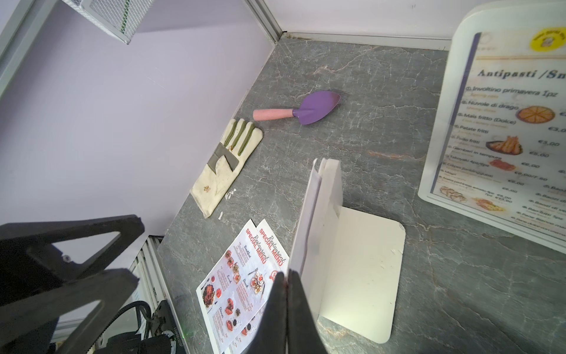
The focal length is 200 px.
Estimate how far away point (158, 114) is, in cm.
50.3
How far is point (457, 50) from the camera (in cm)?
13.3
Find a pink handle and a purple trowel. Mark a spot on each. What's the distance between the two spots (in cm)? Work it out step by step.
Pink handle: at (262, 114), depth ≈ 47.7 cm
Purple trowel: at (317, 105), depth ≈ 42.2 cm
Gap in the image plane ≈ 12.3 cm
Depth gap = 47.7 − 42.2 = 5.5 cm
Straight-line distance = √(gap in the image plane² + depth gap²) = √(12.3² + 5.5²) = 13.5 cm
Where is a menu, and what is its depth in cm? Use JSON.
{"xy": [502, 165], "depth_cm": 17.3}
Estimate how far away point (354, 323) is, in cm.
27.0
